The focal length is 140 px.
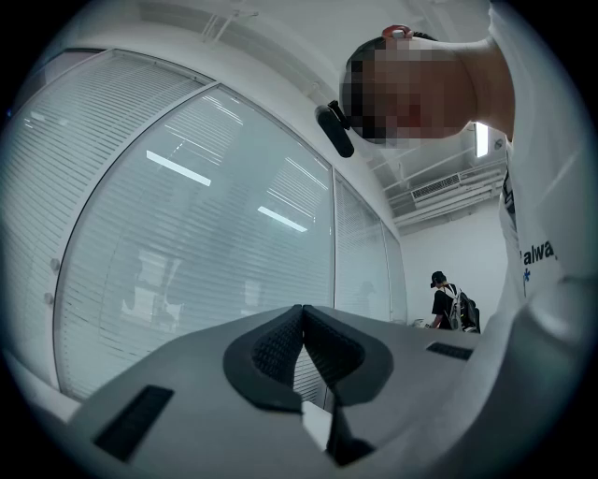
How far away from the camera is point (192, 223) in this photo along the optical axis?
0.372 m

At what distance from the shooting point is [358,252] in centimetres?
101.1

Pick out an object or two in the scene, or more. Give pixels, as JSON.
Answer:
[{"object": "distant person", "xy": [449, 304]}]

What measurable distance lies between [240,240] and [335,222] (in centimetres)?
61.7

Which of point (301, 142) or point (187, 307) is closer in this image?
point (187, 307)

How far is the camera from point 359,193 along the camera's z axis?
1347mm

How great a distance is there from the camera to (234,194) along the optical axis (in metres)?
0.491

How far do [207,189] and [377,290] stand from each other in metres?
1.333

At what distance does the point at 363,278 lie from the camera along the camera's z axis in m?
0.957

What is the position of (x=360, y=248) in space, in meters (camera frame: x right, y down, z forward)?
(0.461, 0.088, 1.048)

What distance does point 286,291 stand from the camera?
540 millimetres

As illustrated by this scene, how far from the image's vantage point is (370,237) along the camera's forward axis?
1269 millimetres

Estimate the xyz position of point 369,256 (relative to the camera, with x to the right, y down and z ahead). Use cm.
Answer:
(58.6, 16.9, 113.0)

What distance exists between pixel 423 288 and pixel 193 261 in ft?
9.194

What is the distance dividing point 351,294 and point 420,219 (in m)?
2.252

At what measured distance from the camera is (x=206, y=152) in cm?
43.9

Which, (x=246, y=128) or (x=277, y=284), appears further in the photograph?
(x=246, y=128)

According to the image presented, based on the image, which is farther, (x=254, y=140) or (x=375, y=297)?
(x=375, y=297)
